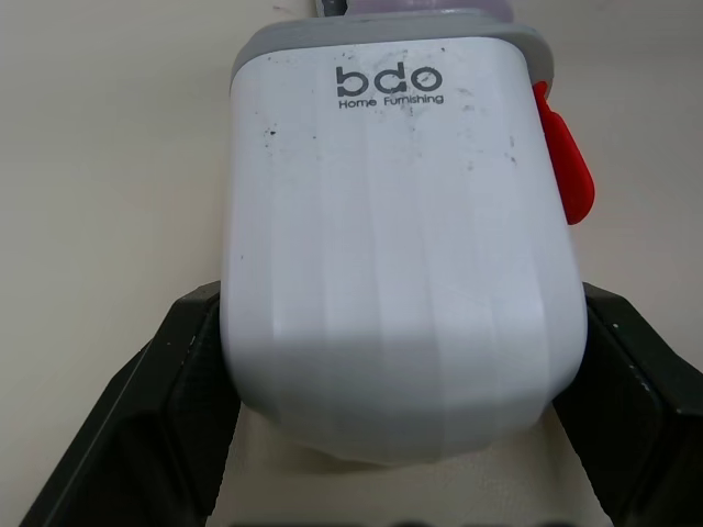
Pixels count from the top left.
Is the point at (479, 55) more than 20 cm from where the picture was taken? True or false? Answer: false
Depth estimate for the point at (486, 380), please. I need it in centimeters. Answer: 6.1 cm
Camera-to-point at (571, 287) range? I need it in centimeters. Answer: 6.6 cm
